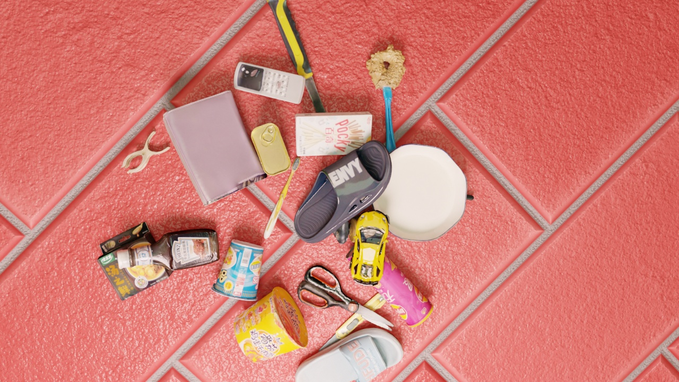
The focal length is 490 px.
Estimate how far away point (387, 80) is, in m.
1.012
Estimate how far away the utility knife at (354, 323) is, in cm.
108.9
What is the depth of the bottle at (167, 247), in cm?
99.6
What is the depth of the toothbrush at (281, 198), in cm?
104.6
